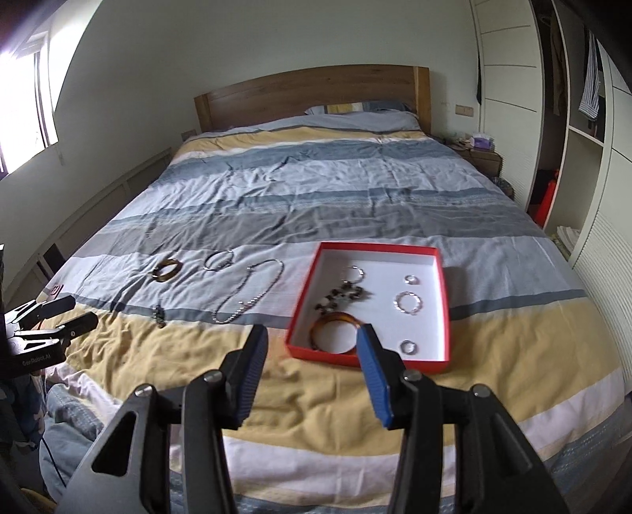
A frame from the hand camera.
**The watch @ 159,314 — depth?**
around 393 mm

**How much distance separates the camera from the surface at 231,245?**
around 533 mm

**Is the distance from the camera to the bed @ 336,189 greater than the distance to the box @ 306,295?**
yes

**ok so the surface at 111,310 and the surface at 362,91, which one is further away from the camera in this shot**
the surface at 362,91

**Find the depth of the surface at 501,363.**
around 233 mm

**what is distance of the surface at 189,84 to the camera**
around 1433 mm

